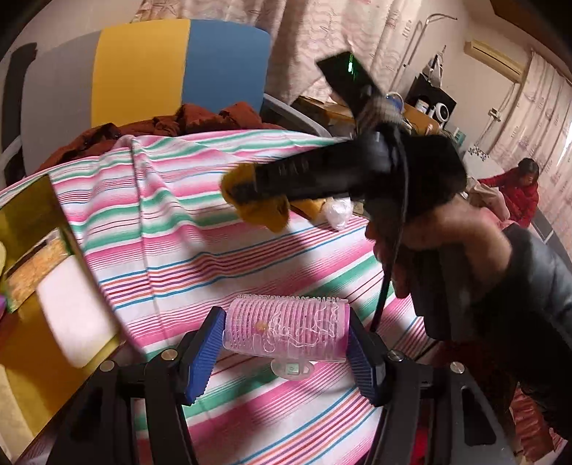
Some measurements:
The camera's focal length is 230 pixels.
Looking through the camera, the striped cloth seen at (x=177, y=214) is about 23.1 centimeters away.
Comparing pixel (x=174, y=202) with the pink hair roller seen at (x=287, y=333), the object at greater depth is pixel (x=174, y=202).
Between pixel (x=457, y=167) and pixel (x=121, y=347), the nearer to the camera turns out to be pixel (x=457, y=167).
Along the camera's viewing axis, pixel (x=423, y=87) is 162.7 centimeters out.
The striped cloth seen at (x=177, y=214) lies at a distance from the pink hair roller seen at (x=287, y=333) of about 19.2 centimeters.
